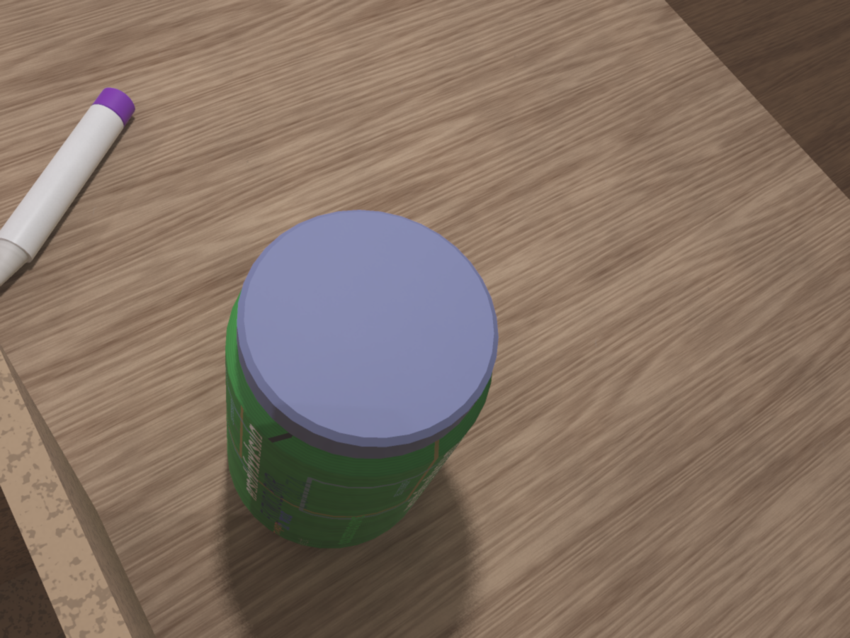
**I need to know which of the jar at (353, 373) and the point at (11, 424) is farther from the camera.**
jar at (353, 373)

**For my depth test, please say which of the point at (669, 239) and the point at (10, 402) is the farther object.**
point at (669, 239)

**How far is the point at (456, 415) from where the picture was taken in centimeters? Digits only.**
24.1

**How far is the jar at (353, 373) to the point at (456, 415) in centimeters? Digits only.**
3.2

